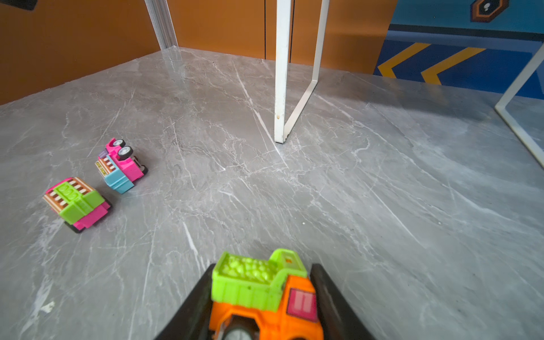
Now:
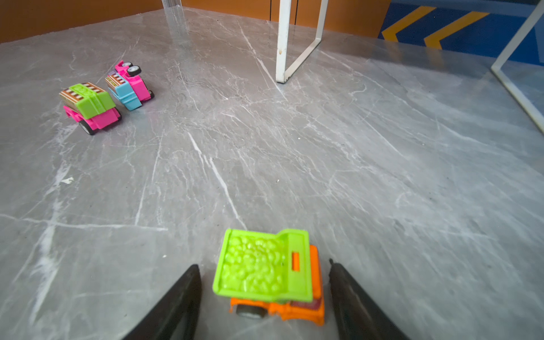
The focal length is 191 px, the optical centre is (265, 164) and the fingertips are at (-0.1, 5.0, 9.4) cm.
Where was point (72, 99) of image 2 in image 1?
[55, 206]
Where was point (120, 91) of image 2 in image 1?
[110, 179]
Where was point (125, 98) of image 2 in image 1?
[115, 184]
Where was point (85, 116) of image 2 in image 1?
[69, 222]
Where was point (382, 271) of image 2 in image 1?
out of view
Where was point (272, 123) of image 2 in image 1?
[273, 203]
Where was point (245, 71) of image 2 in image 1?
[242, 128]
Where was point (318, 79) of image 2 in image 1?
[319, 134]
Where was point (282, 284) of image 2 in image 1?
out of view
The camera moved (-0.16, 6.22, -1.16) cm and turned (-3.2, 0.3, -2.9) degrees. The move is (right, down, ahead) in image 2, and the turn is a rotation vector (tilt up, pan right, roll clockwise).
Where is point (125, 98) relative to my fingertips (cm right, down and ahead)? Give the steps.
Same point in image 1: (115, 184)
Lens distortion: small, but non-square pixels can throw off triangulation
Estimated depth: about 19.1 cm
Right of the camera: about -14.0 cm
Down from the camera: about -6.1 cm
From the fingertips = (right, down, depth) - fingertips = (-14.0, -6.1, 19.1) - (-0.1, 5.0, 9.4) = (-13.9, -11.1, 9.7) cm
If I closed now, would that point be between the fingertips? no
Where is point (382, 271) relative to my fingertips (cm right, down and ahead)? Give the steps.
Same point in image 1: out of view, so can't triangulate
Estimated depth: about 10.5 cm
Right of the camera: about 6.5 cm
Down from the camera: about 5.6 cm
From the fingertips = (right, down, depth) - fingertips = (6.5, 5.6, 10.5) - (-0.1, 5.0, 9.4) = (6.6, 0.6, 1.1) cm
If I closed now, would that point be between the fingertips? no
